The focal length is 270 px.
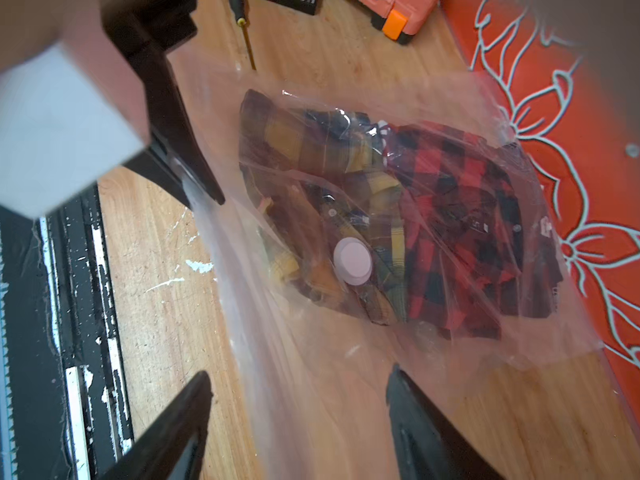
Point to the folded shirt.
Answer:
[463,216]

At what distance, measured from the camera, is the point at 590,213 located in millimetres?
490

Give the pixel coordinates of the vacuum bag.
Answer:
[483, 340]

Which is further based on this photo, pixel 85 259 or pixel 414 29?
pixel 414 29

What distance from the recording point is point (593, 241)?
49.7 cm

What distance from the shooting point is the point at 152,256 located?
362mm

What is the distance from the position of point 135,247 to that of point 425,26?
0.69 metres

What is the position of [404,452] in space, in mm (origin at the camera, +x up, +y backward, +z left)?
(-62, -87, -26)

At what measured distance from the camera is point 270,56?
479mm

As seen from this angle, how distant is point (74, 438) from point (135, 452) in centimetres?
38.4

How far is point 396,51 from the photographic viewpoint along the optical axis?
1.806ft

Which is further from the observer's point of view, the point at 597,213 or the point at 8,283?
the point at 597,213

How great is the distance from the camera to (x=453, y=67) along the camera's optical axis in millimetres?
574

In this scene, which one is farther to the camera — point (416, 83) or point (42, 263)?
point (416, 83)

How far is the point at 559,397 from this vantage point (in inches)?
18.07

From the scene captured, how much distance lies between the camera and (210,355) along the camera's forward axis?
1.155 ft

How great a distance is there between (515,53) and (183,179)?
65.0 cm

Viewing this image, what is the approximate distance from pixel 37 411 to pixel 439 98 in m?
0.76

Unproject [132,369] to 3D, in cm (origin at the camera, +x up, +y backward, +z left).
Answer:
(-15.4, -32.7, 24.0)

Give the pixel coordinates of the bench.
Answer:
(155, 257)
